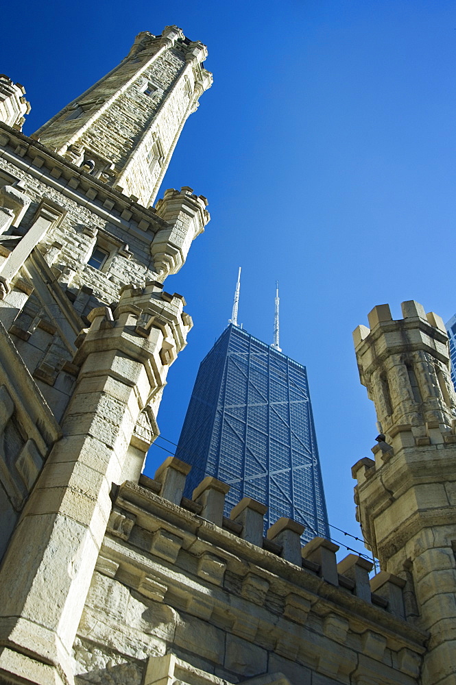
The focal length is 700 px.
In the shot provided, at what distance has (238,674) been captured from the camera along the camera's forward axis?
7559 mm

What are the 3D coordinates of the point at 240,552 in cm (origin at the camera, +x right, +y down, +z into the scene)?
(15, 256, 853)

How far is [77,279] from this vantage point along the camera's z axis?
14156 mm

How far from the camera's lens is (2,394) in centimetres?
761

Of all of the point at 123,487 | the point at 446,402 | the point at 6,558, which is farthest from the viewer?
the point at 446,402

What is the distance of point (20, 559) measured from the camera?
21.3 feet

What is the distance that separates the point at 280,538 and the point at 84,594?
331 cm

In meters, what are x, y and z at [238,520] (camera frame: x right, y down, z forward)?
(0.14, 2.39, 9.38)

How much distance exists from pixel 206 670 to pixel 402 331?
9089mm

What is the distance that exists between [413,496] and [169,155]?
19.2m

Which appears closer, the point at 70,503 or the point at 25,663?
the point at 25,663

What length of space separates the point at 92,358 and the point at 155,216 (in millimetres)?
9099

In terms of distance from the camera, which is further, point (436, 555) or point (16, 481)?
point (436, 555)

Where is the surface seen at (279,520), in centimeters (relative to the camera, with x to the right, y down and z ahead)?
(73, 252, 993)

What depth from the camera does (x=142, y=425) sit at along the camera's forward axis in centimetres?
1187

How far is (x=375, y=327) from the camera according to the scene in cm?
1492

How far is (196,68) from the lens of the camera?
34594 mm

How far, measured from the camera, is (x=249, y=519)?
9180mm

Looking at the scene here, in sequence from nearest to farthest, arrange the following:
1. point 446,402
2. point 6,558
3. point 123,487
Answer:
point 6,558, point 123,487, point 446,402

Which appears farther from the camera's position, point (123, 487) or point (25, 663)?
point (123, 487)

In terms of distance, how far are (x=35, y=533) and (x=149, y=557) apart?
1.60m

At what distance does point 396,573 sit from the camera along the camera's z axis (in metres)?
10.8

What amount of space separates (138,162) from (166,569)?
17.4m
